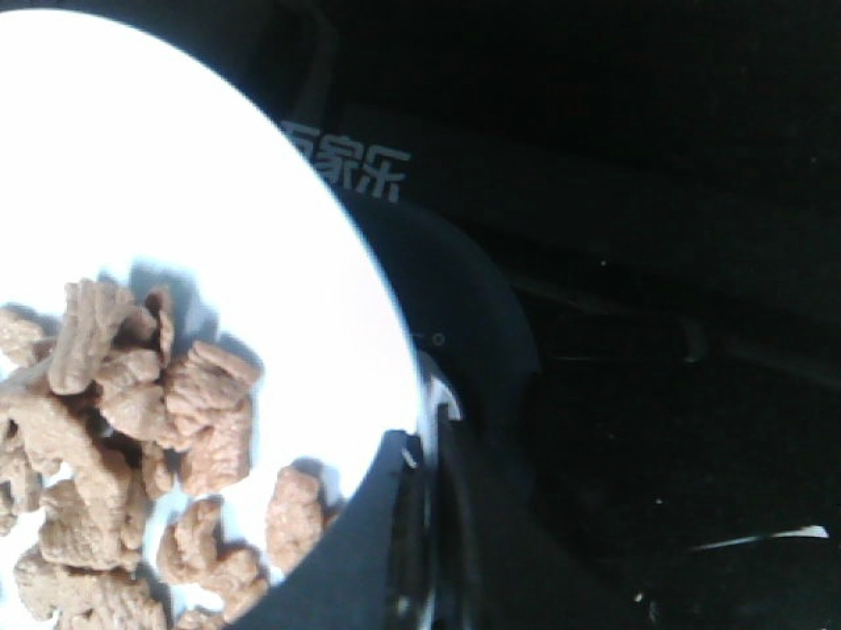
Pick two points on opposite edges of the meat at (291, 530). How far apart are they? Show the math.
Real size ≈ 2.2 cm
Endpoints: (280, 568), (309, 475)
Apparent size = √((309 - 280)² + (568 - 475)²) = 97 px
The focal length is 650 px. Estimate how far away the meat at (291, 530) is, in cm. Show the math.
Distance = focal length × real size / apparent size = 650 × 2.2 / 97 = 14.7 cm
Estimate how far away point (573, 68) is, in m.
0.175
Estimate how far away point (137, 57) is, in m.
0.125
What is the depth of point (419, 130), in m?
0.186
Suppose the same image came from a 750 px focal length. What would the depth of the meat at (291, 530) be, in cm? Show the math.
Distance = focal length × real size / apparent size = 750 × 2.2 / 97 = 17.0 cm
